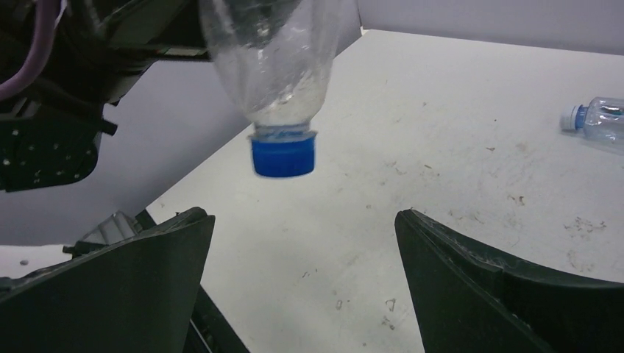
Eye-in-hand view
> With the blue cap seen at x=282, y=158 as the goal, is the required motion of the bottle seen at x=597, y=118 to the left or to the right in the image?
A: left
B: right
A
> quick depth q: does the bottle need to go farther from the cam or closer to the cam to get to the blue cap seen at x=282, y=158?
A: farther
B: closer
B
> Is the blue cap seen at x=282, y=158 narrow enough to fit between gripper fingers that open to 30 mm?
A: No
B: Yes
B
